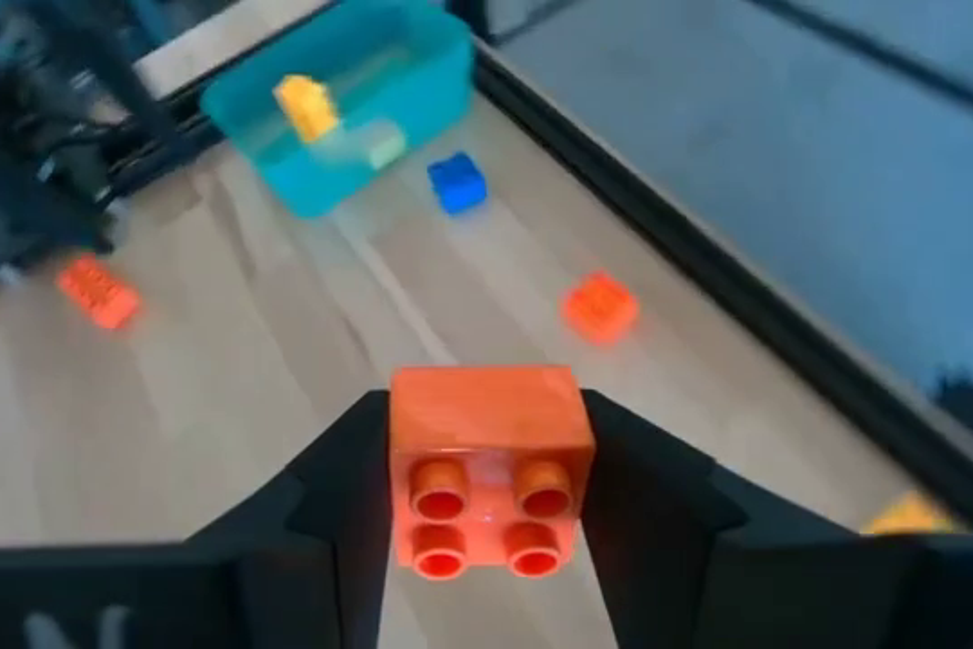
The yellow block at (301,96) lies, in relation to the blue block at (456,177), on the left side of it in the image.
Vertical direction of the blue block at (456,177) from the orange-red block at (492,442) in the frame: up
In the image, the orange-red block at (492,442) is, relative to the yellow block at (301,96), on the right.
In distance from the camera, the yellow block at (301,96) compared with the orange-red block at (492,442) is farther.
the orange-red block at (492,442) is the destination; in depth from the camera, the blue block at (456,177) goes closer
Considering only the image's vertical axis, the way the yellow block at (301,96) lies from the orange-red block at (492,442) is up.
